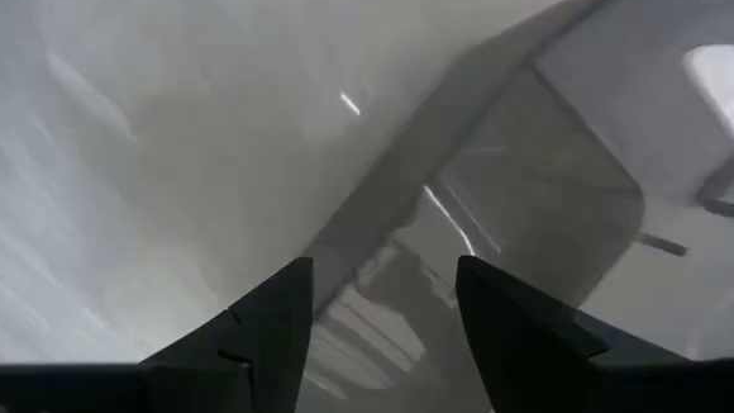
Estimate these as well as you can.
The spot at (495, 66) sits 165 mm from the camera.
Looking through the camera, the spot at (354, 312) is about 173 mm away.
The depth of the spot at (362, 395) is 183 mm.
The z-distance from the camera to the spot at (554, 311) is 77 mm.
